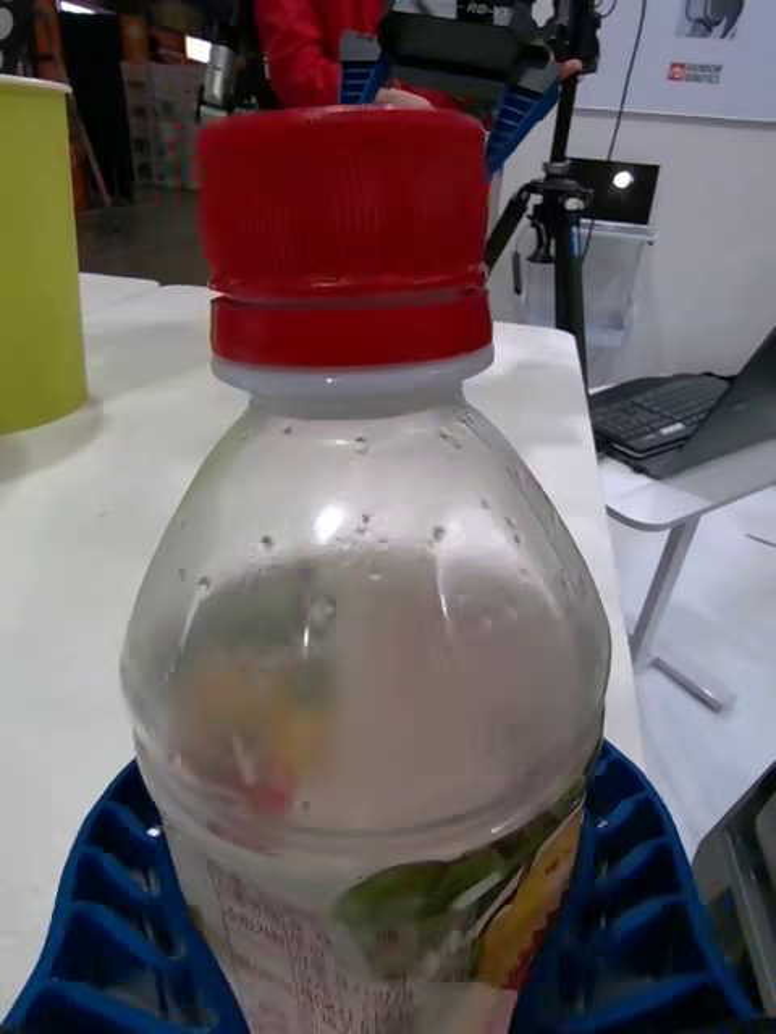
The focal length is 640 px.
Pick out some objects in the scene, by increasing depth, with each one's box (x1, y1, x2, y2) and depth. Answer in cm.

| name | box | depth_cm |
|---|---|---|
| white side table | [0, 288, 642, 1015] | 40.6 |
| yellow-green cup | [0, 76, 86, 433] | 48.4 |
| white side table | [600, 439, 776, 711] | 82.4 |
| white side table | [79, 273, 158, 317] | 86.6 |
| black laptop | [590, 330, 776, 480] | 94.4 |
| black tripod | [485, 0, 600, 388] | 130.3 |
| black laptop | [569, 158, 660, 226] | 222.4 |

